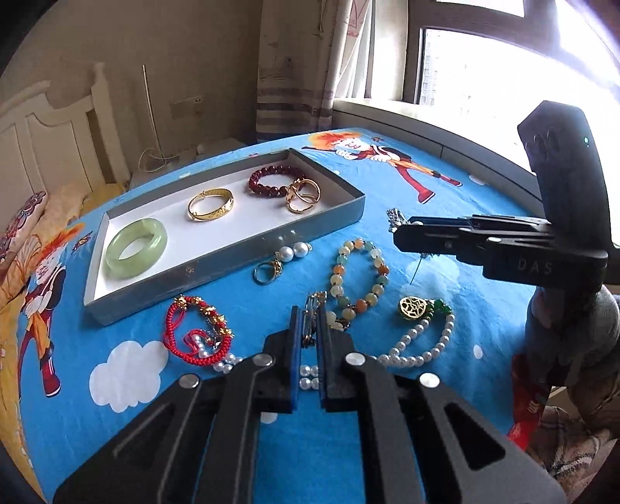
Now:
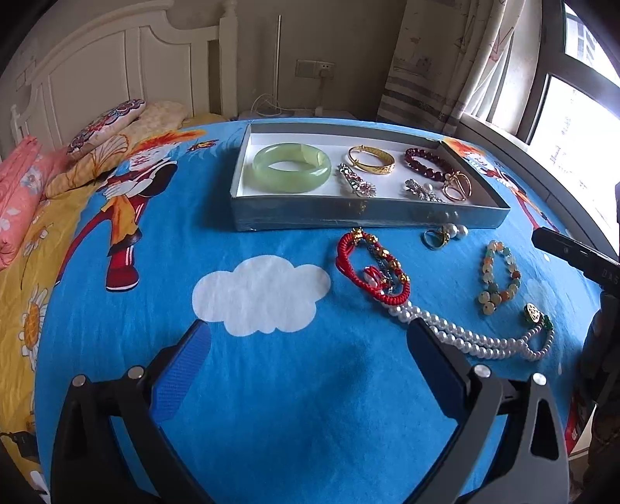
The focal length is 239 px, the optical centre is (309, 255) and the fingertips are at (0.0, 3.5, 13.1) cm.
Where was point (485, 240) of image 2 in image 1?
[339, 243]
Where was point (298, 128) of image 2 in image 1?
[147, 197]
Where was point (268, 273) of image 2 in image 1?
[127, 358]
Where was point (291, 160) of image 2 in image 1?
[141, 236]
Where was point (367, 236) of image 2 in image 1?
[191, 299]
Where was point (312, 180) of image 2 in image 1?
[148, 257]
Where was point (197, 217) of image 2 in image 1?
[82, 320]
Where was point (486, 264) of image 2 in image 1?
[334, 276]
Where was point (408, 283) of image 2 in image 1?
[228, 337]
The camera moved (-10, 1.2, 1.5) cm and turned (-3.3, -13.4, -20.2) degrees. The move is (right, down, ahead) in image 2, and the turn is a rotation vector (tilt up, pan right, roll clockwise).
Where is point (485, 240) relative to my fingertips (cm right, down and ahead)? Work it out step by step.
In image 1: (339, 243)
Lens distortion: too large to triangulate
Depth ≈ 20.3 cm
Right of the camera ≈ 18.7 cm
Down from the camera ≈ -1.6 cm
Offset = (right, down, depth) − fingertips = (18.7, -1.6, 20.3) − (0.0, 3.5, 13.1) = (18.7, -5.1, 7.2) cm
Between the fingers? no
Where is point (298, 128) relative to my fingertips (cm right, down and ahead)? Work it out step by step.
In image 1: (147, 197)
Lens distortion: too large to triangulate
Depth ≈ 27.8 cm
Right of the camera ≈ -1.4 cm
Down from the camera ≈ -16.4 cm
Offset = (right, down, depth) − fingertips = (-1.4, -16.4, 27.8) − (0.0, 3.5, 13.1) = (-1.4, -19.9, 14.7) cm
Between the fingers? no
